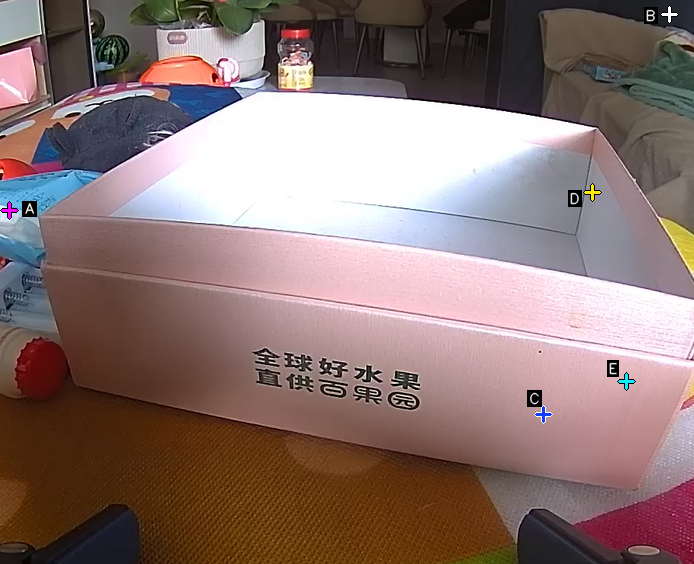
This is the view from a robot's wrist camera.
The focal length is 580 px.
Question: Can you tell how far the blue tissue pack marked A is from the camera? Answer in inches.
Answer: The blue tissue pack marked A sits 8.2 inches from the camera.

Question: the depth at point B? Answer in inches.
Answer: From where the picture was taken, point B is about 66.5 inches away.

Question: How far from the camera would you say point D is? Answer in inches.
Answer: From where the picture was taken, point D is about 10.8 inches away.

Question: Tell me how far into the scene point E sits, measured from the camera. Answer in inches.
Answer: The camera is separated from point E by 5.3 inches.

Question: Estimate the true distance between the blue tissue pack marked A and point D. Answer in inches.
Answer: The straight-line distance between the blue tissue pack marked A and point D is 10.6 inches.

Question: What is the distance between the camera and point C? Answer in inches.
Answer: Point C is at a depth of 5.8 inches.

